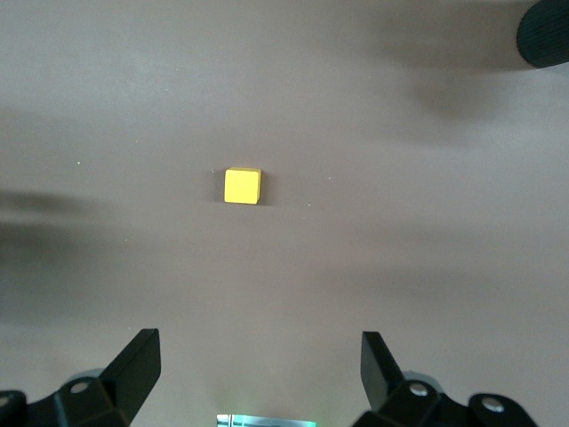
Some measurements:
the block at (x=242, y=180) depth along approach from the fingertips	363 mm.
L/R offset from the gripper to the block at (x=242, y=180)	Left: 52 mm.
